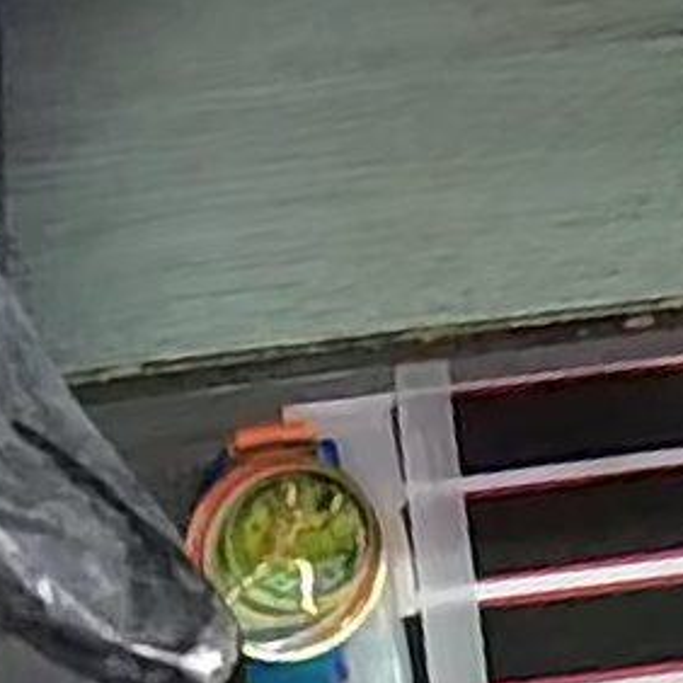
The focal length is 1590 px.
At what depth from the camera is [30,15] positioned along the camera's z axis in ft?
0.912

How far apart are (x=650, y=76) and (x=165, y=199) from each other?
8.5 centimetres

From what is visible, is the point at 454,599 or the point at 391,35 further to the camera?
the point at 454,599

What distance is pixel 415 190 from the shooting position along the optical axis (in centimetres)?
26.2

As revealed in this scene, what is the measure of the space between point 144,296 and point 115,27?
0.050 m

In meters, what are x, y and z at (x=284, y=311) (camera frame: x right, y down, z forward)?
(-0.009, -0.005, 0.259)

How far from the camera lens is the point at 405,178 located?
0.263m

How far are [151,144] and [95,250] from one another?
21mm

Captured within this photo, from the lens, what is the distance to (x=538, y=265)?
0.843 ft

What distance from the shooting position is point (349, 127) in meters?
0.267

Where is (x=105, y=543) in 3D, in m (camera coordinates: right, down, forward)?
(-0.030, 0.026, 0.212)

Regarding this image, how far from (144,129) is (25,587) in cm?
10.2

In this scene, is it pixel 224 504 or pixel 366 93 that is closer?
pixel 366 93

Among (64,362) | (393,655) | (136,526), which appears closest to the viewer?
(136,526)

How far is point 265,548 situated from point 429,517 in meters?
0.055

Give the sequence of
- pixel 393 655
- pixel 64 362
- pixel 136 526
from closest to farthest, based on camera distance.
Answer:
pixel 136 526 < pixel 64 362 < pixel 393 655

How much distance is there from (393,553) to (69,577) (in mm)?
341

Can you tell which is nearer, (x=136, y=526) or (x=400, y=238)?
(x=136, y=526)

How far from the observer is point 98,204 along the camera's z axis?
10.55 inches

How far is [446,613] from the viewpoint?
0.527 metres

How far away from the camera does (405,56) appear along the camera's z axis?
0.270m

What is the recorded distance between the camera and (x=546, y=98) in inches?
10.48

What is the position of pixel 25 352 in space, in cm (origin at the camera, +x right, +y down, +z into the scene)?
(-4.7, 0.1, 24.5)
